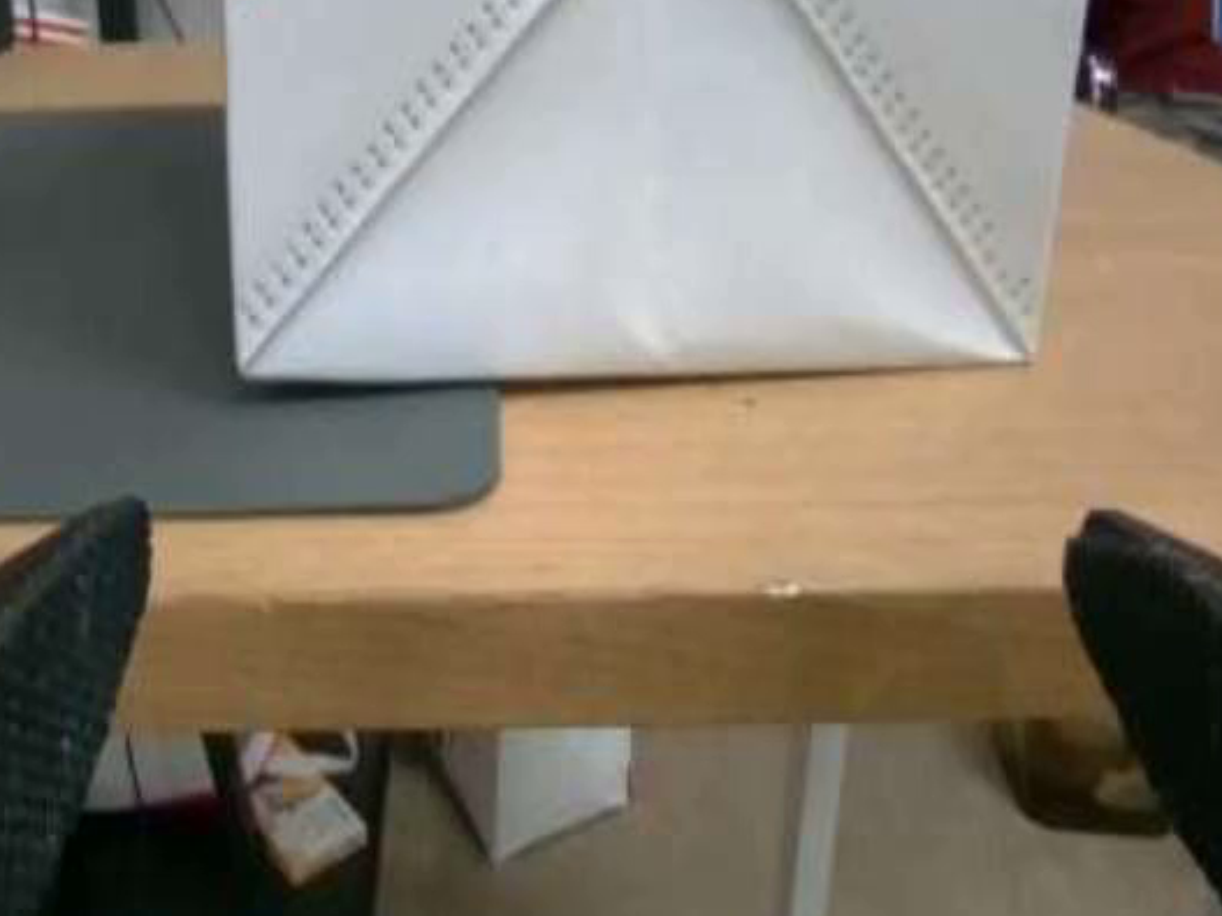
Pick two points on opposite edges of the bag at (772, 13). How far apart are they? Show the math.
True span ≈ 19.4 cm
Endpoints: (228, 13), (1081, 13)
Apparent span = 1081 - 228 = 853 px
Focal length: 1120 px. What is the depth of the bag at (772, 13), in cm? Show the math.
Distance = focal length × true span / apparent span = 1120 × 19.4 / 853 = 25.5 cm
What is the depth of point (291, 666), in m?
0.181
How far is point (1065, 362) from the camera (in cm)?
27.2
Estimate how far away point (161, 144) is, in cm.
48.8
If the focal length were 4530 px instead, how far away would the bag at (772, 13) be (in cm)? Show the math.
Distance = focal length × true span / apparent span = 4530 × 19.4 / 853 = 103.0 cm
